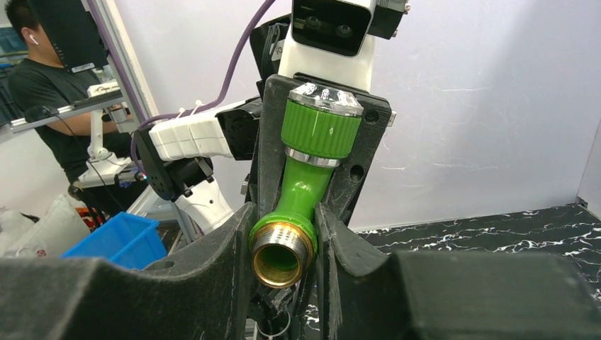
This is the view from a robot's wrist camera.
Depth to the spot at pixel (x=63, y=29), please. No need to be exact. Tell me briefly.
About 69 cm from the camera.
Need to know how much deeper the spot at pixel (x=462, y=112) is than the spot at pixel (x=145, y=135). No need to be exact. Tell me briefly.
Just about 25 cm.
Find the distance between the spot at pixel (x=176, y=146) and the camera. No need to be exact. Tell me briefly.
I'd say 43 cm.
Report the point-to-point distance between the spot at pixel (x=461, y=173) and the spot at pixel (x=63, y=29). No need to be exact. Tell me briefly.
About 101 cm.
